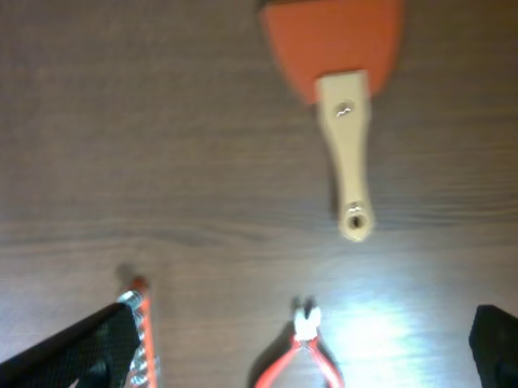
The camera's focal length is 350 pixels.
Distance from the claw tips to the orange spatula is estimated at 22.1 cm.
